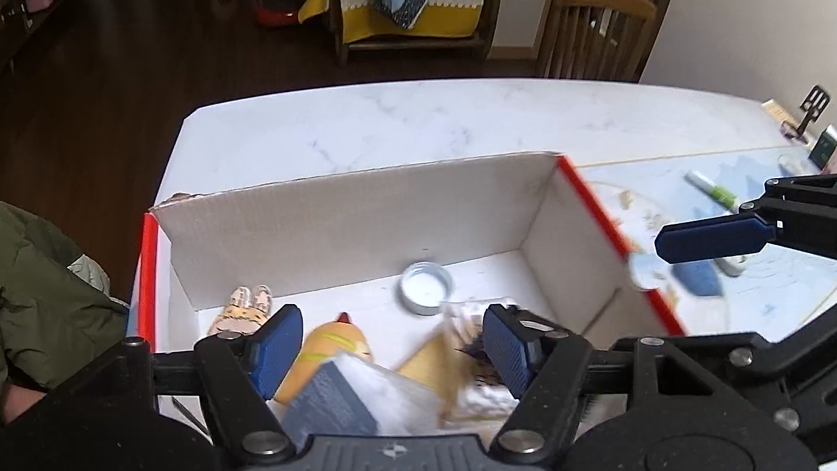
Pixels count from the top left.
Counting pixel rows from the top of the image, which of the small patterned plush at (243, 306) or the green-and-white pen at (712, 186) has the lower row index? Answer: The green-and-white pen
Which way would a fan aimed from the small patterned plush at (243, 306) at the round white lid at (425, 286) push the air, left or right as seen by the camera? Answer: Right
Towing the small patterned plush at (243, 306) and the green-and-white pen at (712, 186) away from the lens together, is the small patterned plush at (243, 306) the trailing one? Answer: Yes
Which direction would be a mistaken instruction for sliding from the green-and-white pen at (712, 186) over to the round white lid at (425, 286) in this image, right or left? Answer: Right
Reading the photo row by row from the top, which of the green-and-white pen at (712, 186) or the round white lid at (425, 286) would you reach first? Answer: The green-and-white pen
Cutting the print down the middle and keeping only the right piece, would you still have most of the small patterned plush at (243, 306)? Answer: No
